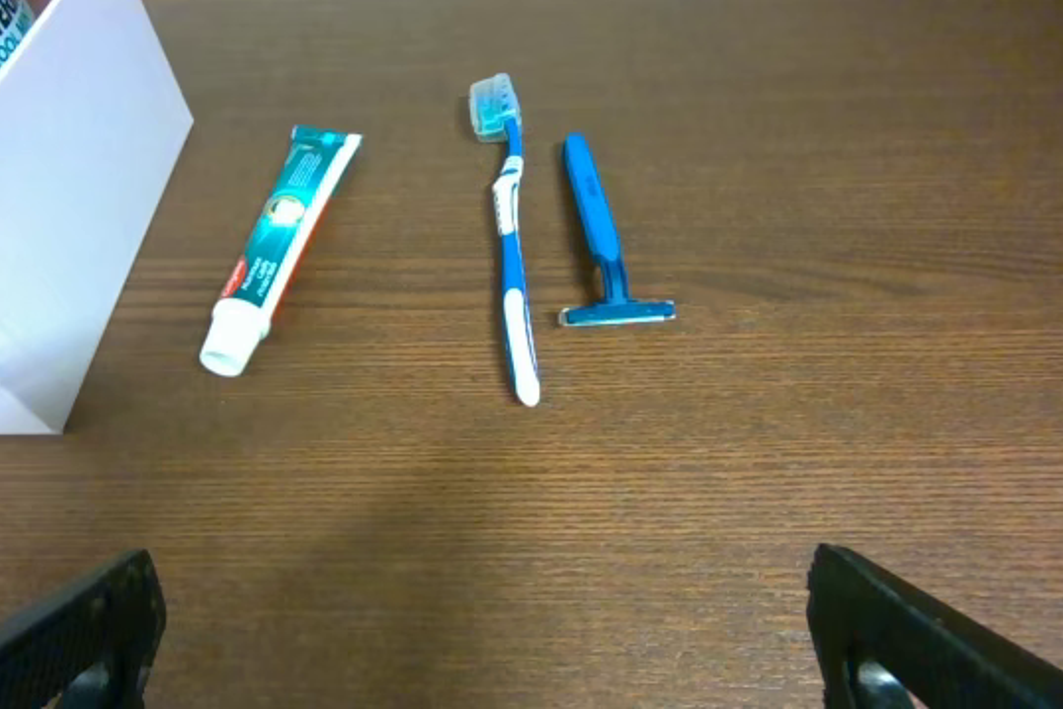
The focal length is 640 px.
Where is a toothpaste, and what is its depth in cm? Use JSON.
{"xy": [323, 149], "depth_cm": 30.9}
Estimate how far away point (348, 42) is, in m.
0.390
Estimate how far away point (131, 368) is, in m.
0.252
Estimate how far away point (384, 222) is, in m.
0.296
